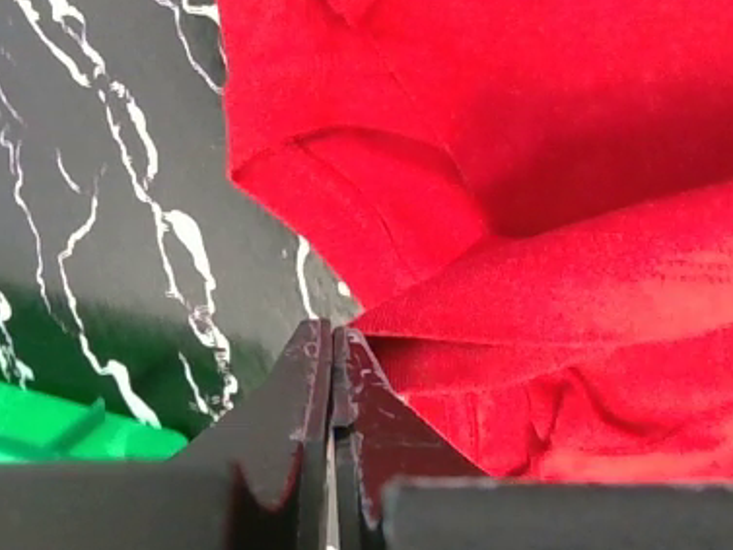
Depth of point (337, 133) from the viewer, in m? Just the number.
0.247

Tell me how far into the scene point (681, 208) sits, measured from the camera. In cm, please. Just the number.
19.7

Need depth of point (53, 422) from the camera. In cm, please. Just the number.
28.8

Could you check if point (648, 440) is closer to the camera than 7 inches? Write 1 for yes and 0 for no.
0

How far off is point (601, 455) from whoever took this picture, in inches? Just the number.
9.7

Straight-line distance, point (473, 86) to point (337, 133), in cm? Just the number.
4.6

